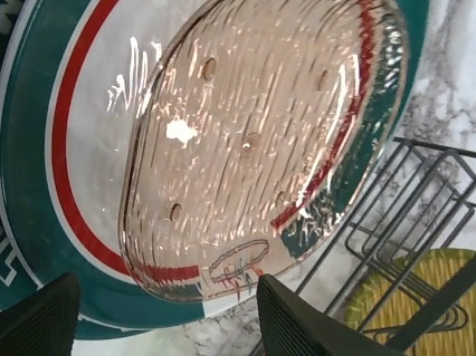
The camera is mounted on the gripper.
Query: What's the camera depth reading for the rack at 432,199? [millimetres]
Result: 399
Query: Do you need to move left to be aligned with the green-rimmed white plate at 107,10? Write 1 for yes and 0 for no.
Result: 1
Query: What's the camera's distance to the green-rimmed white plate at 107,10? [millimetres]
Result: 127
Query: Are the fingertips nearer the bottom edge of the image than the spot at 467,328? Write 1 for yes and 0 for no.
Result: 0
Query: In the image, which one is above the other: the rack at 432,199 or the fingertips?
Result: the rack at 432,199
